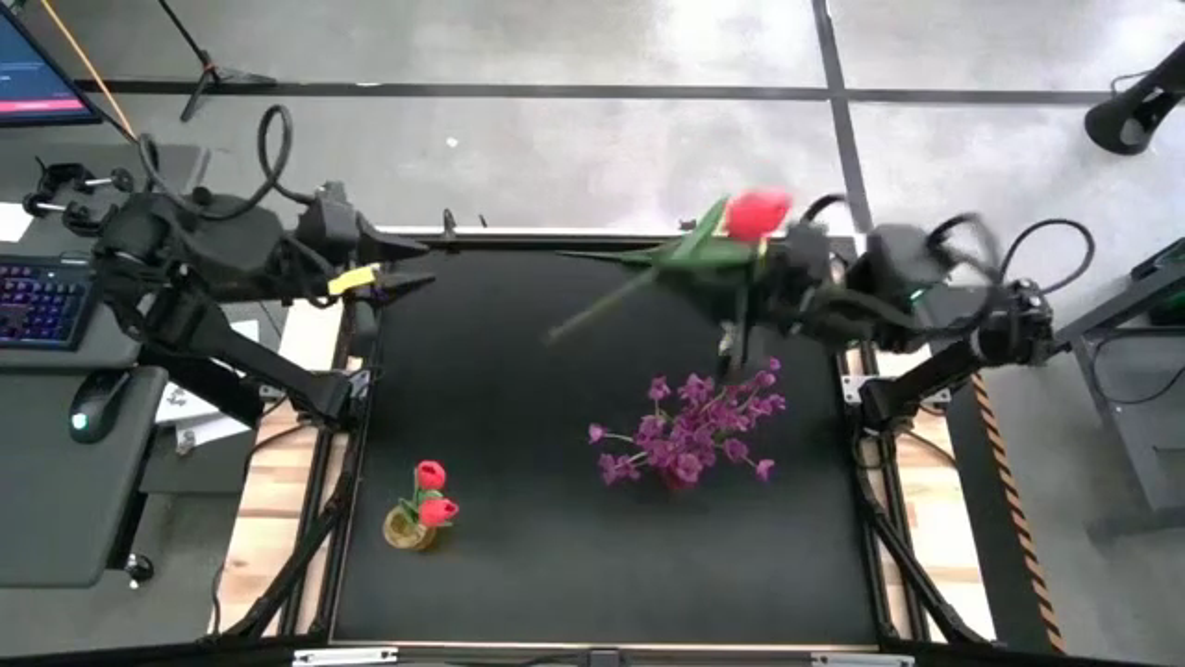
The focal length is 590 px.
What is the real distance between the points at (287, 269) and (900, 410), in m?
0.830
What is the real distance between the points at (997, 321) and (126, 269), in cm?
79.8
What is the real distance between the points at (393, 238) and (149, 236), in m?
0.204
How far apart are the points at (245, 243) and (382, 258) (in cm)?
18.0
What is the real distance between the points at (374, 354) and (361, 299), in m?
0.058
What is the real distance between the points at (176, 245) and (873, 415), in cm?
90.6
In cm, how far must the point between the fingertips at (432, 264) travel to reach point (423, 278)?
2.9
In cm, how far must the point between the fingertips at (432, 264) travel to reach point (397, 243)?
4.2
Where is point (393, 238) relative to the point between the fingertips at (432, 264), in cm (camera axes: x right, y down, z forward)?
-3.5, -2.5, -2.0
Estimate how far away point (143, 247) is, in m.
0.482
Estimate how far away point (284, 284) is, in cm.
53.5
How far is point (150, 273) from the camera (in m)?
0.474
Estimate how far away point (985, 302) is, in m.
0.588
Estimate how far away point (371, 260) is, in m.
0.625
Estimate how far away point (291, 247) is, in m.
0.540
